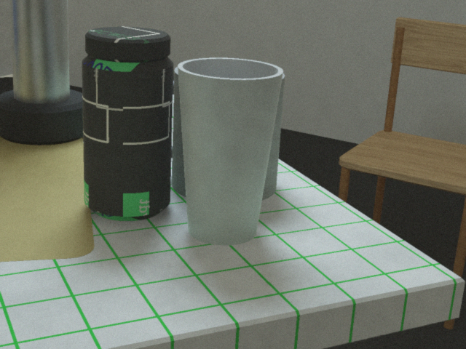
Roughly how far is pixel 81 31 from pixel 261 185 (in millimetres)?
4485

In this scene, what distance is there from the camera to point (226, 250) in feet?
1.588

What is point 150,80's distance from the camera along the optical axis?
48.5 cm

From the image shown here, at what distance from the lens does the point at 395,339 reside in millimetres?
2159

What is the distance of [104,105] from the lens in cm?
48.7

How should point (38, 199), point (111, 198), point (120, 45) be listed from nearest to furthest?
1. point (120, 45)
2. point (111, 198)
3. point (38, 199)

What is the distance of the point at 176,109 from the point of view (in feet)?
1.837

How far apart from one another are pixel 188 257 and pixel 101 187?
84 millimetres

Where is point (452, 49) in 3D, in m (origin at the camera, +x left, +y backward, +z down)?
(-0.709, -2.389, -0.406)

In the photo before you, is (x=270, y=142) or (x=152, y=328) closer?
(x=152, y=328)

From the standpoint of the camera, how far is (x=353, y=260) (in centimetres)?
47.9

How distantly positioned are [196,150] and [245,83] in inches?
2.20

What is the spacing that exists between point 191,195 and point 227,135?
53 mm

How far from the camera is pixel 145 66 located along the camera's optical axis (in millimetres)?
483

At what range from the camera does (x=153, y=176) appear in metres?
0.511

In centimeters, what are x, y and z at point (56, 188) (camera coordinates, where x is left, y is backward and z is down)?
(13.6, -57.1, 1.1)

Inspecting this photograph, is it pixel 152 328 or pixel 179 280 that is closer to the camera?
pixel 152 328
